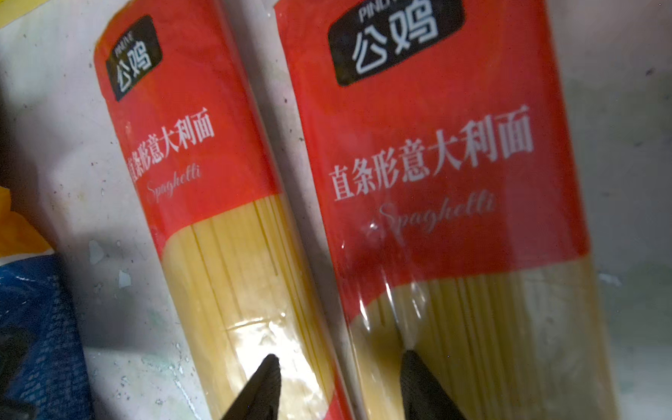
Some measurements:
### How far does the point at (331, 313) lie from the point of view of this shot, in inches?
5.0

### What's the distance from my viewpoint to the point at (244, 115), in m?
0.111

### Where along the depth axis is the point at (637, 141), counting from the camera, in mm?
83

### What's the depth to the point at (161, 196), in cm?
12.1

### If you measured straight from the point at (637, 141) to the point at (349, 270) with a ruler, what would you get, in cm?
10.2

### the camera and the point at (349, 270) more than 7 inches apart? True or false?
false

